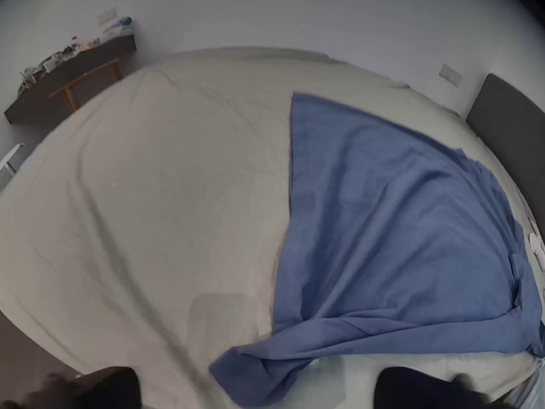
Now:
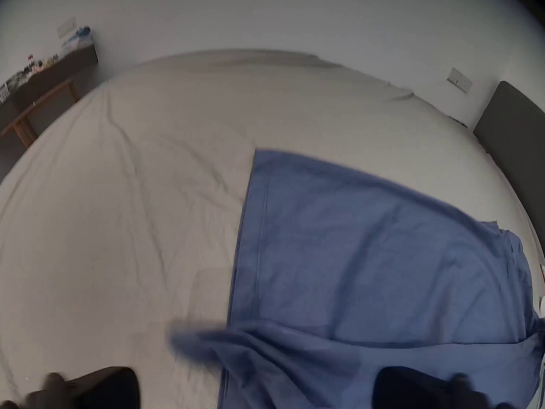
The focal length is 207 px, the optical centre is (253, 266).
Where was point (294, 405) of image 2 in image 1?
[323, 173]
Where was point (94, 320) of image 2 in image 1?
[187, 141]
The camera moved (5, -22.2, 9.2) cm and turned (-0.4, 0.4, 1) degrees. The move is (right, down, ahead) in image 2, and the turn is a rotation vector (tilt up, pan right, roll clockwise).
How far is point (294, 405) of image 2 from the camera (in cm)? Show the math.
Same point in image 1: (323, 173)
Lens distortion: too large to triangulate
Estimated depth ≈ 13.3 cm
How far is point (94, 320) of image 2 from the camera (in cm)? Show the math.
Same point in image 1: (187, 141)
Lens distortion: too large to triangulate
Estimated depth ≈ 14.9 cm
